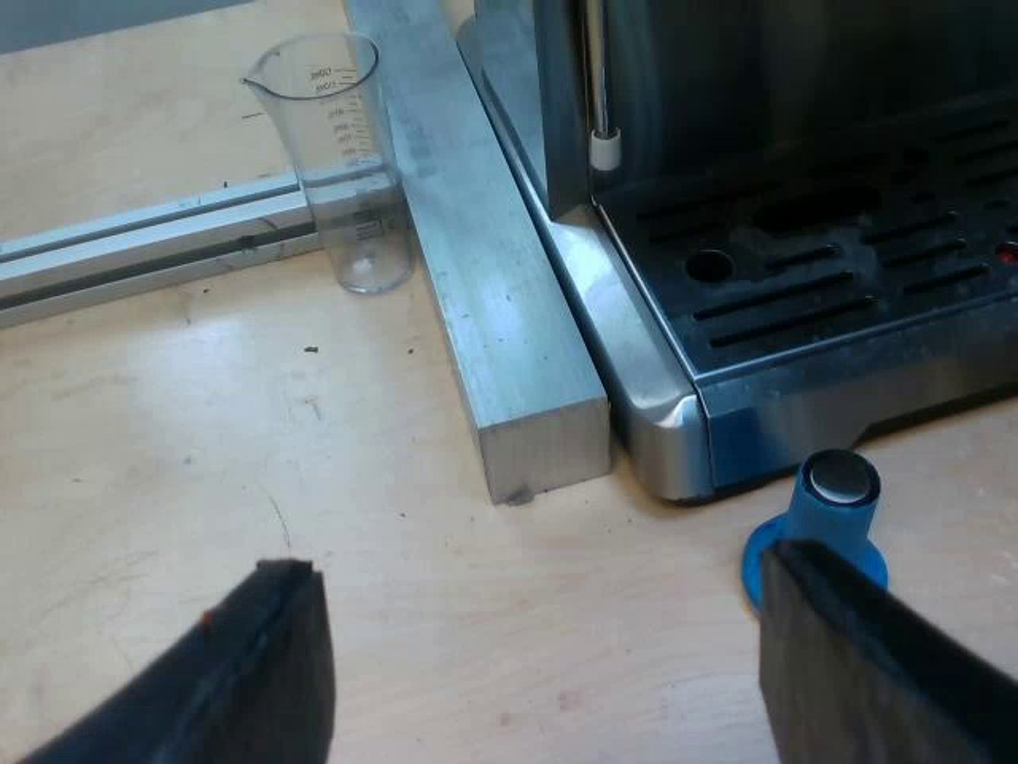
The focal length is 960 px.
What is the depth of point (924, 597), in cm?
35.2
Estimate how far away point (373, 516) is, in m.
0.398
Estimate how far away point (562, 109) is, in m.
0.392
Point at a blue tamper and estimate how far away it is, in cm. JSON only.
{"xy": [827, 510], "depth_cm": 30.3}
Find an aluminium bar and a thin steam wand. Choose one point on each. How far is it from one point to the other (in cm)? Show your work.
Aluminium bar: at (493, 287), depth: about 40.3 cm
Thin steam wand: at (603, 110), depth: about 38.6 cm
Offset in the image plane: about 8.1 cm
Depth offset = 40.3 - 38.6 = 1.7 cm
Distance = sqrt(offset in the image plane^2 + depth offset^2) = sqrt(8.1^2 + 1.7^2) = 8.3 cm
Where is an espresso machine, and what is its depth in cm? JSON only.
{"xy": [670, 400], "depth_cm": 35.4}
